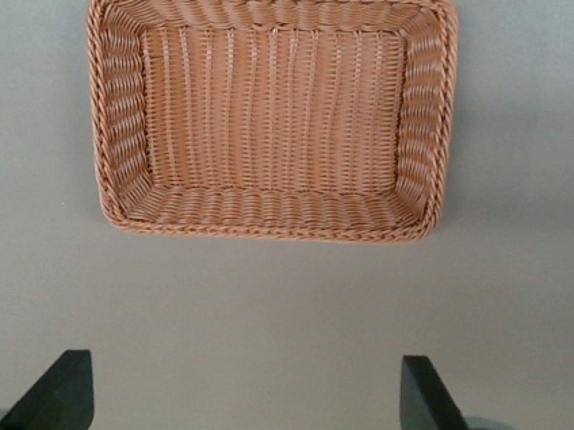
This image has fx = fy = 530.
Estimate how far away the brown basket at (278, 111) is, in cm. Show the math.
Physical size ≈ 34.4 cm
Opposite edges: (92, 104), (449, 117)
Size in the image = √((449 − 92)² + (117 − 104)²) = 357 px
Distance = focal length × physical size ÷ size in the image = 530 × 34.4 ÷ 357 = 51.1 cm
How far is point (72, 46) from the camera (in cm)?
55.5
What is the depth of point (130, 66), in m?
0.538
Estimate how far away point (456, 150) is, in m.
0.573
